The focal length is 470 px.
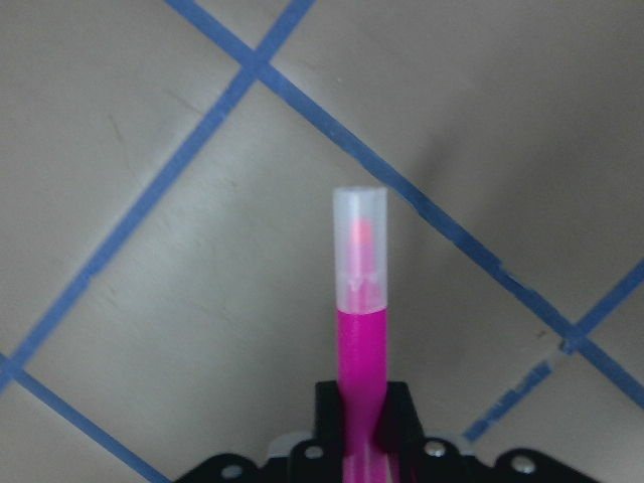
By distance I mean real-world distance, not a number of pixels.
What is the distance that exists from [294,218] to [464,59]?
123 millimetres

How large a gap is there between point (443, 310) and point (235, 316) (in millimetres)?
121

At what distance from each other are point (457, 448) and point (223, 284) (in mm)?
184

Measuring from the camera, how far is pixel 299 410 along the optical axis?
28.7 centimetres

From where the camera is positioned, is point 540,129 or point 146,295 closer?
point 540,129

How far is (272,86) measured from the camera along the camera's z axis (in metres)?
0.25

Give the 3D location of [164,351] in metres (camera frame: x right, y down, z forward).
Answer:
(-0.097, 0.066, 0.283)

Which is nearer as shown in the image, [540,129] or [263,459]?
[540,129]

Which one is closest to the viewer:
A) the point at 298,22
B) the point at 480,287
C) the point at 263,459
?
the point at 298,22

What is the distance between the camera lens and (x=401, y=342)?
0.903ft

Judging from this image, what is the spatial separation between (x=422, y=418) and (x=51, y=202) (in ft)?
0.83

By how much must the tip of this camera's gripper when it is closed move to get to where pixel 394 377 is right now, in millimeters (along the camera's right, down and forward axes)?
(30, 23, 119)

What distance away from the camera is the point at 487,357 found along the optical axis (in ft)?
0.90

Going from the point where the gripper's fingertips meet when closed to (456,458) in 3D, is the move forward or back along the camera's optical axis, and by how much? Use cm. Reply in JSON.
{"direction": "back", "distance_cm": 4.9}

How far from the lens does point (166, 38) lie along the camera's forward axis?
247 millimetres

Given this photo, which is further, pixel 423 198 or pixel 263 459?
pixel 263 459

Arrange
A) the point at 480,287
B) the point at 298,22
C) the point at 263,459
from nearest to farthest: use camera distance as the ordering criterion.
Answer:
the point at 298,22
the point at 480,287
the point at 263,459

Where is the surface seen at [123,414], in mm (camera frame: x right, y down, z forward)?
(-126, 107, 293)

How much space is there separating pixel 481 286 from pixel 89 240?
228 millimetres

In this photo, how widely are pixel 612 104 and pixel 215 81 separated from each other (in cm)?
21.0

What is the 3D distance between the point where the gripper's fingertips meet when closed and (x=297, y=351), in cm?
12.3

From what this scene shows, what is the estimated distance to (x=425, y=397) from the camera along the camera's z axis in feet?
0.92

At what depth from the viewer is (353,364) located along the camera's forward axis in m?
0.14

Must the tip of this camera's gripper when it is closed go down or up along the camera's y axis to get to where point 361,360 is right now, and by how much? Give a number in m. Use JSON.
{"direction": "up", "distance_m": 0.022}

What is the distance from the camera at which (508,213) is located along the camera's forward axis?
0.26m

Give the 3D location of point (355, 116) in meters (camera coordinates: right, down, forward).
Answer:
(0.017, -0.068, 0.251)

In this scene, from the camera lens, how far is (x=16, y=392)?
293mm
